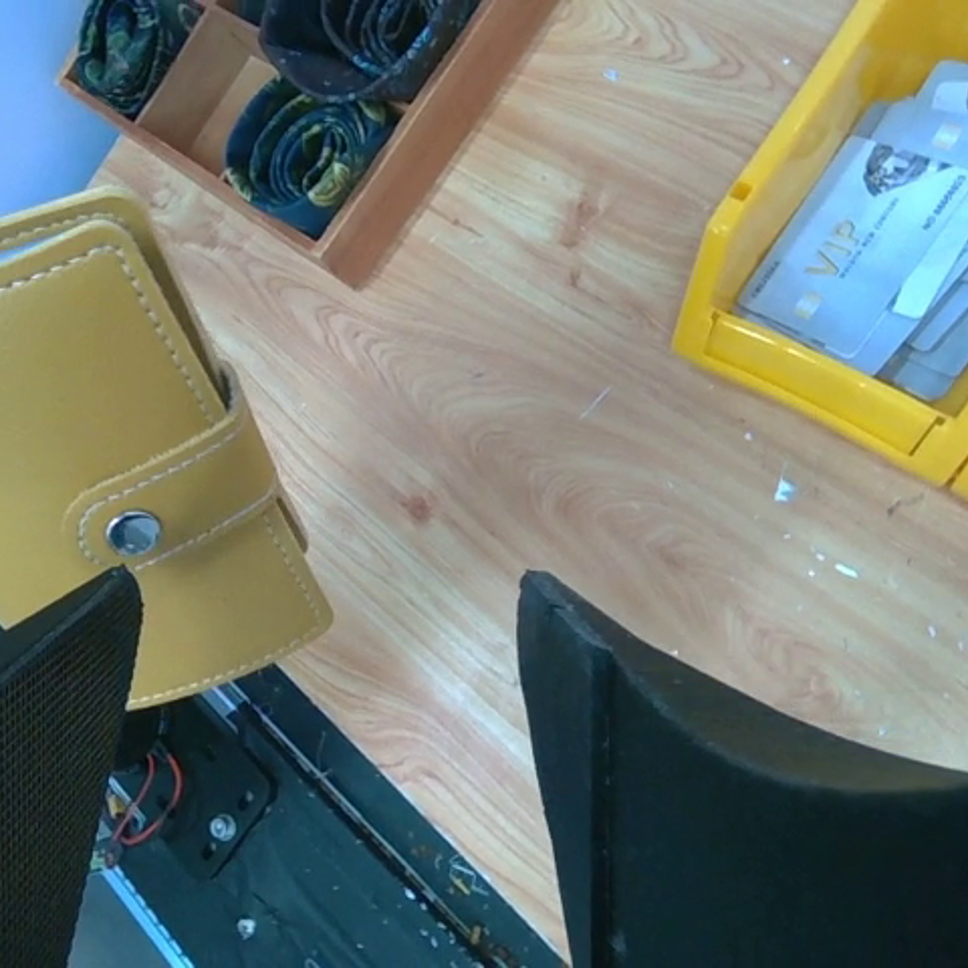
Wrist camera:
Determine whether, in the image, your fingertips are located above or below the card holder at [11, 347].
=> Below.
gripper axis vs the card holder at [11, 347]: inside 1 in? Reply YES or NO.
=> NO.
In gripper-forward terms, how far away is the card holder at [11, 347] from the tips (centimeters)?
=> 2.1 cm.
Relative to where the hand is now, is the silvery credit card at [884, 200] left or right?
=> Right.
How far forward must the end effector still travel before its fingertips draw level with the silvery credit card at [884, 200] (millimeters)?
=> 238 mm.
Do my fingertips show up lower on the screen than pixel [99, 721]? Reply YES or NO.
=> NO.
